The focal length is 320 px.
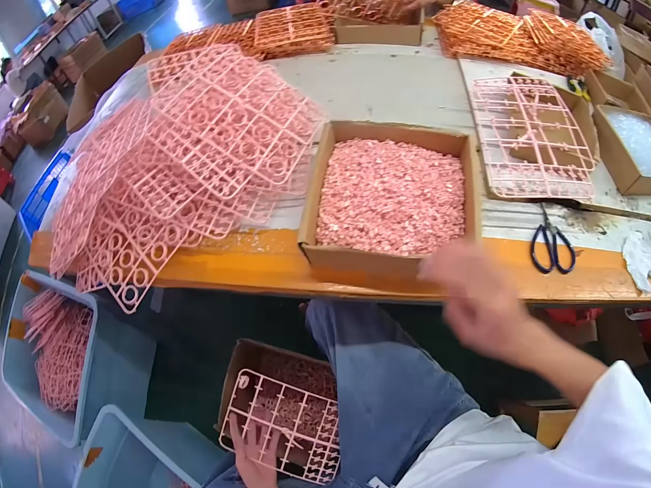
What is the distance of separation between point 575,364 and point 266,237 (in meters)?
0.438

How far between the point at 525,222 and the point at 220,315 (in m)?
1.464

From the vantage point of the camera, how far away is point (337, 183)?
1.427 ft

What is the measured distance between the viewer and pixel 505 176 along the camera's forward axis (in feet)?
1.253

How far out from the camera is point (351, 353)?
53.2cm

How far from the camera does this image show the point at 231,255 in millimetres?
465

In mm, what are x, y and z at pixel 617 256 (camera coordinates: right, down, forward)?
(471, 10, 365)

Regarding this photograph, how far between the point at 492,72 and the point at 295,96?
42.6 centimetres

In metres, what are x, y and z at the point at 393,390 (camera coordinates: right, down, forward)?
(0.107, 0.237, 0.478)

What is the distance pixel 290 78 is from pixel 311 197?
0.344 metres

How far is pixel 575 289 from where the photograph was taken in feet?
1.188

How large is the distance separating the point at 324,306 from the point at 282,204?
8.41 inches

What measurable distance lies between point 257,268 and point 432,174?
11.03 inches

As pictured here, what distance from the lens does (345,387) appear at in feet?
1.689

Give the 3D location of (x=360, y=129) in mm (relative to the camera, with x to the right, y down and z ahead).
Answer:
(49, -170, 457)

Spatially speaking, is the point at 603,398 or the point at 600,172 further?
the point at 600,172

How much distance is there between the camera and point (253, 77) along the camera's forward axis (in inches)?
17.42

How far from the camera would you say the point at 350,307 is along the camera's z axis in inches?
22.99

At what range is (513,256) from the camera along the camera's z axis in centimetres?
40.1
